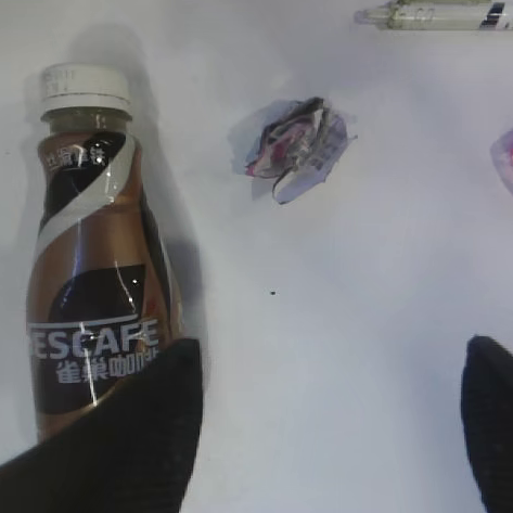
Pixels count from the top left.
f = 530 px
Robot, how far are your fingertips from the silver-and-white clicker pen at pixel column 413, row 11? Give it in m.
0.183 meters

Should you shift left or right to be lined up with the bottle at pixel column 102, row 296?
left

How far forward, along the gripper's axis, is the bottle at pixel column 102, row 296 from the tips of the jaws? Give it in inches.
2.8 inches

